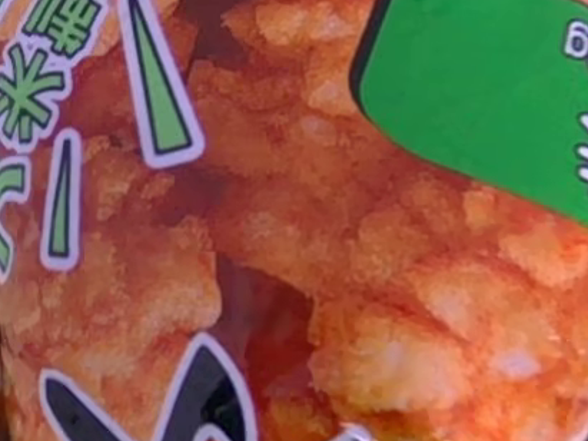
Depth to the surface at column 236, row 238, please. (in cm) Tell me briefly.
In camera coordinates, the surface at column 236, row 238 has a depth of 6.4 cm.
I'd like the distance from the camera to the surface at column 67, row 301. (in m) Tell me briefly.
The range from the camera to the surface at column 67, row 301 is 0.065 m.
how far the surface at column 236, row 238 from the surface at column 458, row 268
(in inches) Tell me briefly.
The surface at column 236, row 238 and the surface at column 458, row 268 are 0.6 in apart.
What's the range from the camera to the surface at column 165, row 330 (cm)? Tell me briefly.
The distance between the lens and the surface at column 165, row 330 is 6.3 cm.
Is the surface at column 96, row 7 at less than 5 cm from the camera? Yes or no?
No
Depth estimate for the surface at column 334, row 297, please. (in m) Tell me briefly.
The surface at column 334, row 297 sits 0.063 m from the camera.
